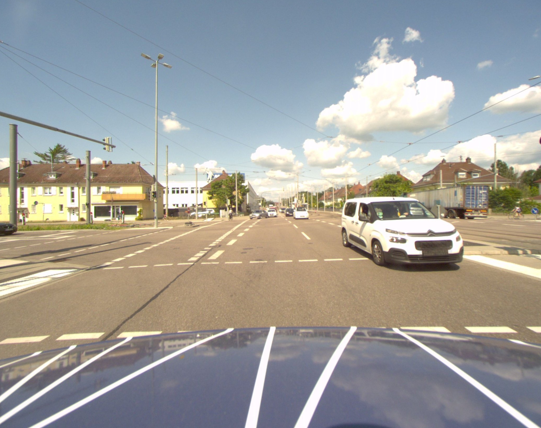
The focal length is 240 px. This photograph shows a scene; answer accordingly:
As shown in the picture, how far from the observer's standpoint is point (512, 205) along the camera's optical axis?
123 ft

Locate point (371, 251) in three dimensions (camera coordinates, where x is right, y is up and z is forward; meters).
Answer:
(2.63, -0.98, 6.21)

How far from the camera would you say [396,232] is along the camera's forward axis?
19.7ft

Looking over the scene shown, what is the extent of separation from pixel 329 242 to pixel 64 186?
1867 inches

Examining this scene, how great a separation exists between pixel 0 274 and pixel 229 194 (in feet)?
130

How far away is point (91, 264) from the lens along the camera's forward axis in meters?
8.37

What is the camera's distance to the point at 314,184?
41.9 m

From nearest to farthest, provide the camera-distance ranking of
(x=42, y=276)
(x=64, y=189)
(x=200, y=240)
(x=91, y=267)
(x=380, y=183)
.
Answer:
1. (x=42, y=276)
2. (x=91, y=267)
3. (x=200, y=240)
4. (x=64, y=189)
5. (x=380, y=183)

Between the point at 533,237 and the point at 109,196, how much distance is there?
47.9m

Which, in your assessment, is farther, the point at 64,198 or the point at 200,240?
the point at 64,198

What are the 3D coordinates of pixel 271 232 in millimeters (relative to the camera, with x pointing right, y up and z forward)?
(110, -1167, 15718)

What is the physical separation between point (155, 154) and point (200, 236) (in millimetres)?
9846

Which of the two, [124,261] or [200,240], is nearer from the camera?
[124,261]

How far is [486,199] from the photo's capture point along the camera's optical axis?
964 inches

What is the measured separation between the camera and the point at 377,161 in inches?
953

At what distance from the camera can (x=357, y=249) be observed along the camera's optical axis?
24.3 feet

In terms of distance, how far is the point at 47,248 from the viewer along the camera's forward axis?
11835 mm

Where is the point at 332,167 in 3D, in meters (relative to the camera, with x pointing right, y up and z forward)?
(5.98, 4.47, 22.51)

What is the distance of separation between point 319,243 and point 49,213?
1916 inches

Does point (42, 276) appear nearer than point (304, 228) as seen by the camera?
Yes

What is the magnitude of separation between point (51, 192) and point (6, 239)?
31487mm

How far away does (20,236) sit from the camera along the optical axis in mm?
17519

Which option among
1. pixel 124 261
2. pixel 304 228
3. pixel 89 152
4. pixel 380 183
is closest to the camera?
pixel 124 261
